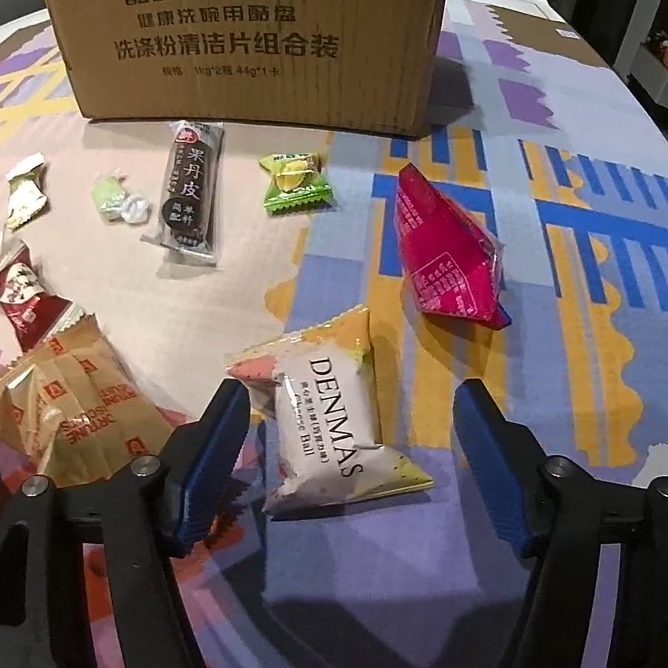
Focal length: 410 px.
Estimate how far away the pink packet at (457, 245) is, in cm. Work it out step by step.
Physical size: about 3.2 cm
Endpoints: (398, 253), (497, 241)
Size in the image = sqrt((497 - 398)^2 + (253 - 241)^2) = 100 px
Distance from the camera = focal length * physical size / size in the image = 410 * 3.2 / 100 = 13.1 cm
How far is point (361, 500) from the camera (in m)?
0.106
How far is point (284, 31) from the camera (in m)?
0.172
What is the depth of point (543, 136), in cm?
23.8
